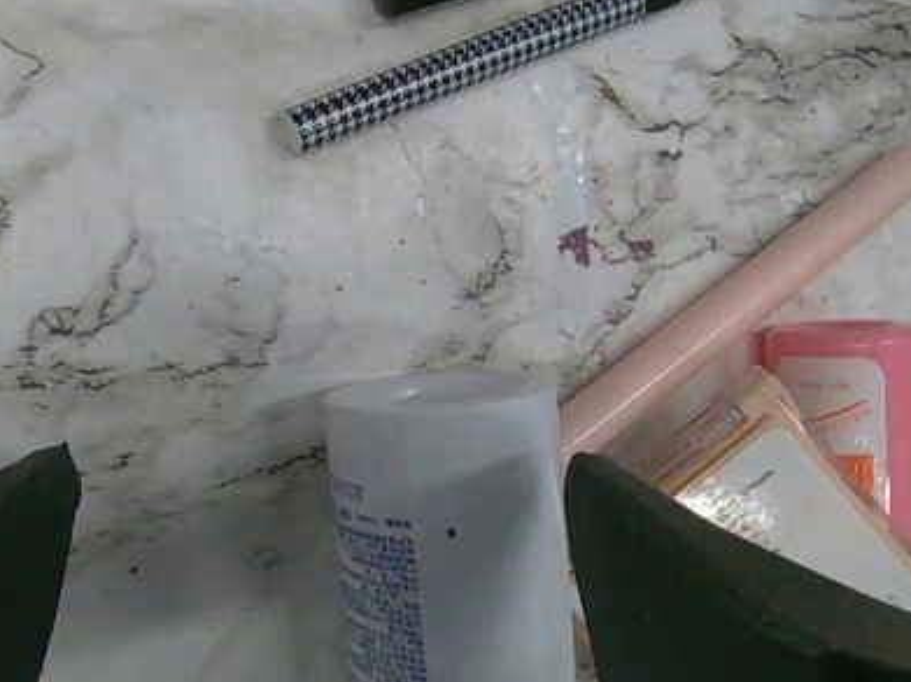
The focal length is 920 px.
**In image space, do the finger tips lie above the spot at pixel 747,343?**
No.

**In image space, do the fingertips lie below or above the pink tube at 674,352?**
Below.

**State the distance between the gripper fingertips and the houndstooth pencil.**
Approximately 10.6 centimetres.

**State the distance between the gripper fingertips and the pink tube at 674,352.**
Approximately 10.0 centimetres.

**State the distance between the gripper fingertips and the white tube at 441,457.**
Approximately 2.2 centimetres.

